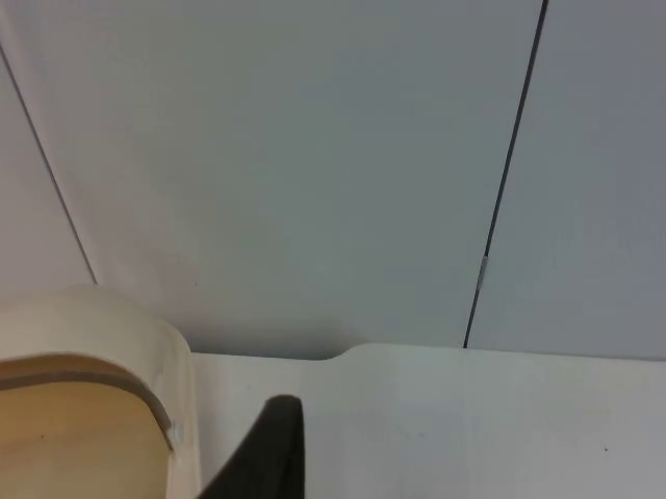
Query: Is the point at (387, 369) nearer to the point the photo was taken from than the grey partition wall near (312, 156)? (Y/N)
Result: N
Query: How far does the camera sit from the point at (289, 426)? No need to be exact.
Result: 101 millimeters
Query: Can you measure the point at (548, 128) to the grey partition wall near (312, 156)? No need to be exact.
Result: 187 millimeters
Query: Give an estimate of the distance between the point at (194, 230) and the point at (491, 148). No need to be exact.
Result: 284 millimeters
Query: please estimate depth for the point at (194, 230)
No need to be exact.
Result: 607 millimeters
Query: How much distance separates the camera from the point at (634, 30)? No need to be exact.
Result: 426 millimeters
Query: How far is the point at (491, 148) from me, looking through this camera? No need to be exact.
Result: 504 millimeters
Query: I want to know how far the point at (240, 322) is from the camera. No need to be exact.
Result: 705 millimeters
